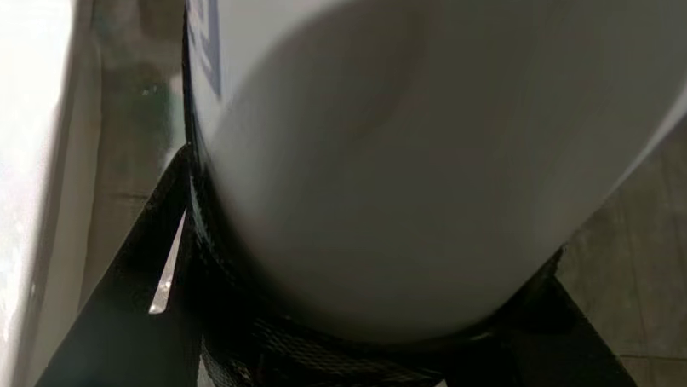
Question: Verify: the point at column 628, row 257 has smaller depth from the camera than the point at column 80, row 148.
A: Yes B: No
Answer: B

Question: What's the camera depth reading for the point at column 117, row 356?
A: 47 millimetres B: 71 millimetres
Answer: B

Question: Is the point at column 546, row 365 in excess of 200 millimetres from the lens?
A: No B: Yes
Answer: A

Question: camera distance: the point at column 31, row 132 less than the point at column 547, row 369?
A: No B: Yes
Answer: A

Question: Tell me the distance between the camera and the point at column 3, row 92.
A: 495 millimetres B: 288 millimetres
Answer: B

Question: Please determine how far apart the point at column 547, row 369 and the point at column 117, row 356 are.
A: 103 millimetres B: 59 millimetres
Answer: B

